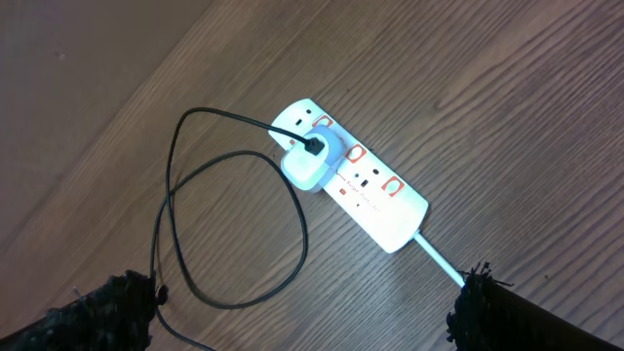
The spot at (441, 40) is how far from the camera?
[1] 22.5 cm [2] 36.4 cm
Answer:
2
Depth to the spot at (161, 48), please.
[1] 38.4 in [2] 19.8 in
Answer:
2
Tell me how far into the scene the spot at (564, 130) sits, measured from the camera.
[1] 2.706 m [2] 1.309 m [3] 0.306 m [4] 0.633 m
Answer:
3
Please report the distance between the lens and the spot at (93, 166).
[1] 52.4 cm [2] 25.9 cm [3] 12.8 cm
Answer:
1
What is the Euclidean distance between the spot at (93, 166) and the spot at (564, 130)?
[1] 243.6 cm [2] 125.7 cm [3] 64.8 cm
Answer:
3
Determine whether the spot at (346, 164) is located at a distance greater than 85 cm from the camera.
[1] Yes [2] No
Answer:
2
